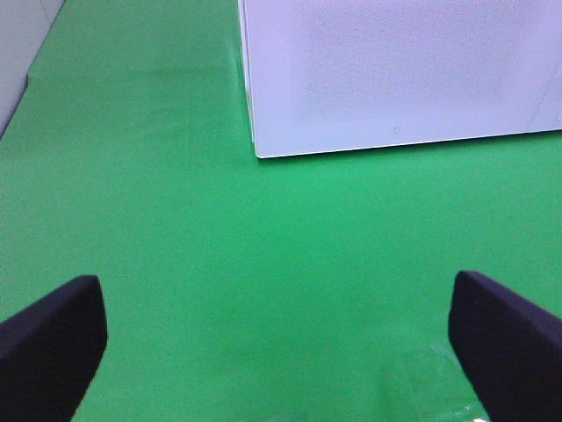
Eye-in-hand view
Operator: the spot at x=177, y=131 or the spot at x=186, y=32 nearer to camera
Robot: Looks like the spot at x=177, y=131.
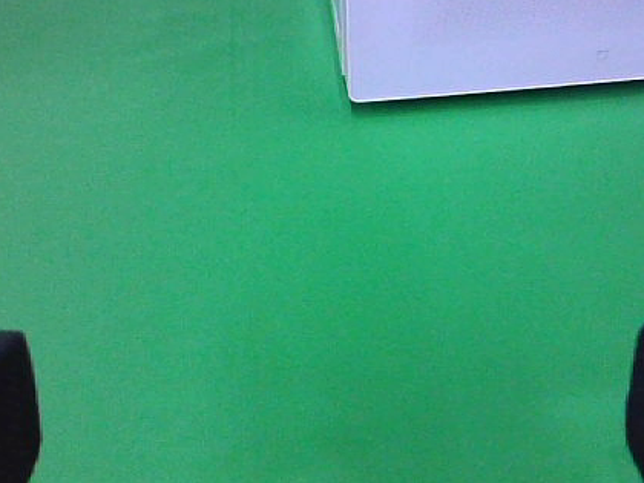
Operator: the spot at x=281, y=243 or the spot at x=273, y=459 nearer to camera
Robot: Looks like the spot at x=273, y=459.
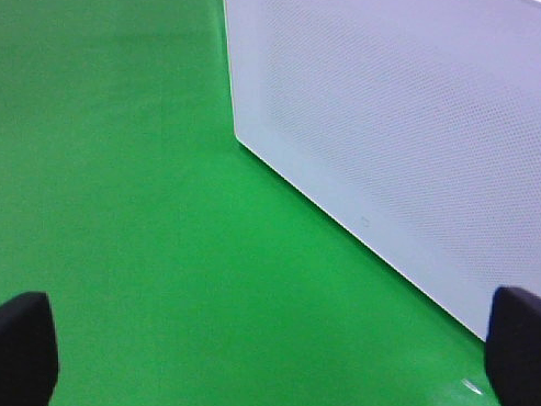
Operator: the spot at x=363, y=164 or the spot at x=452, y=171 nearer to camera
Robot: Looks like the spot at x=452, y=171.
